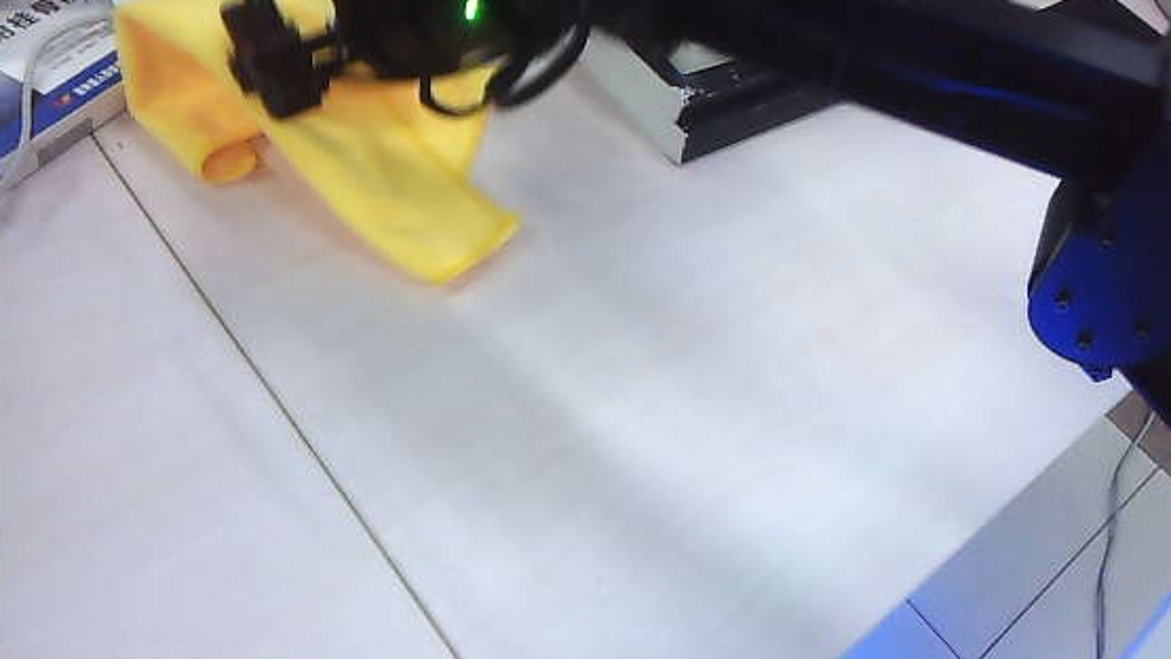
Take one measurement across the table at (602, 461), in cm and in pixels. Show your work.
True size ≈ 58.8 cm
Edges: (3, 468), (1056, 456)
Size in pixels = √((1056 - 3)² + (468 - 456)²) = 1053 px
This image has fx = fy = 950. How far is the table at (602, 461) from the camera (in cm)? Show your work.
Distance from the camera = focal length × true size / size in pixels = 950 × 58.8 / 1053 = 53.0 cm
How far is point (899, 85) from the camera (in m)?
0.362
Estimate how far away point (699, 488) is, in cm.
54.0
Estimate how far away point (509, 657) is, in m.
0.458
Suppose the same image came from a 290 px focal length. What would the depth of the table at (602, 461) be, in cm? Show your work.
Distance from the camera = focal length × true size / size in pixels = 290 × 58.8 / 1053 = 16.2 cm
